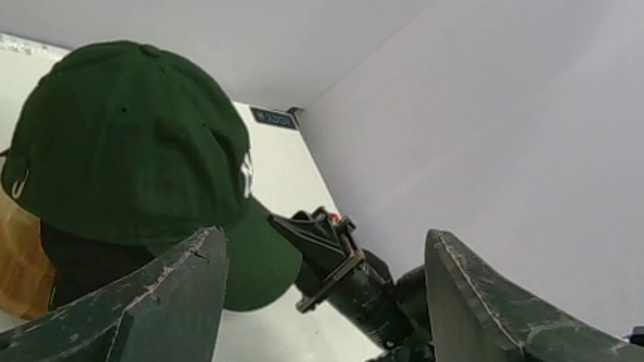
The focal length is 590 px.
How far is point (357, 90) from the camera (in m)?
1.074
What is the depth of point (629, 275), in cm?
79.8
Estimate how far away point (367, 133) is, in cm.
105.3
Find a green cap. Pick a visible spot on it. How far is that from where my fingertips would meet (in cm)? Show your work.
Where the fingertips would meet: pixel (324, 242), depth ≈ 14.9 cm
Green cap: pixel (128, 154), depth ≈ 40.3 cm
Forward = object depth - fingertip depth = 40.3 - 14.9 = 25.4 cm
Right of the fingertips ≈ -14.4 cm
Down from the fingertips ≈ -3.1 cm
Total distance = sqrt(forward^2 + right^2 + down^2) = sqrt(25.4^2 + (-14.4)^2 + (-3.1)^2) = 29.4 cm
